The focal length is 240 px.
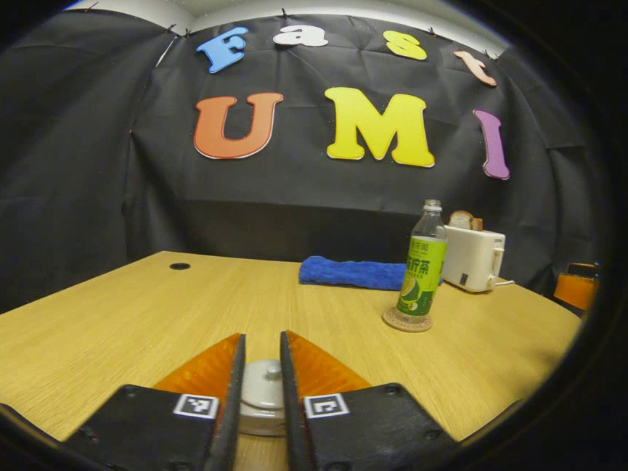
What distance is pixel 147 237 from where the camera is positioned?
0.669 meters

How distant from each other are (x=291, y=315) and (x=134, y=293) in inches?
11.33

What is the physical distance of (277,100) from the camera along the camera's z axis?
65.9 centimetres

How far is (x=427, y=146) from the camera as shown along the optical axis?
0.637 meters

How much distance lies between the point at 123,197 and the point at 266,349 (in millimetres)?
810

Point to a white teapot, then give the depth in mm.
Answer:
(262, 392), 92 mm

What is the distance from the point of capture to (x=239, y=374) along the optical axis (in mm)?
95

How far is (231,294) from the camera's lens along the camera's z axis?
15.70 inches

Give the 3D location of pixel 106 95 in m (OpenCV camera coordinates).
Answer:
(-0.725, -0.637, 0.443)

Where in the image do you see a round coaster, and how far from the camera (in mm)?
(406, 326), 310 mm

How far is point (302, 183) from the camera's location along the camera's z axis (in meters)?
0.659

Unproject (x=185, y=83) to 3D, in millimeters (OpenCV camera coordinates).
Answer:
(-462, -711, 635)

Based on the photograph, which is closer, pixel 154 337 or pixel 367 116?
pixel 154 337

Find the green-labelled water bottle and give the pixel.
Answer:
(422, 269)

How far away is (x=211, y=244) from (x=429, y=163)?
75.6 cm

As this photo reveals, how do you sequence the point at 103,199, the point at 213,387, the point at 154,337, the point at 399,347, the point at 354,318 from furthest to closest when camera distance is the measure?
the point at 103,199
the point at 354,318
the point at 399,347
the point at 154,337
the point at 213,387

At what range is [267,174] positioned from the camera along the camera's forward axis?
66.1cm

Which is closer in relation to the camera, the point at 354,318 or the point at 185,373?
the point at 185,373

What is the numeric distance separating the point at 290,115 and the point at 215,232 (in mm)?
496

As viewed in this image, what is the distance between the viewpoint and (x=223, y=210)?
0.659 meters
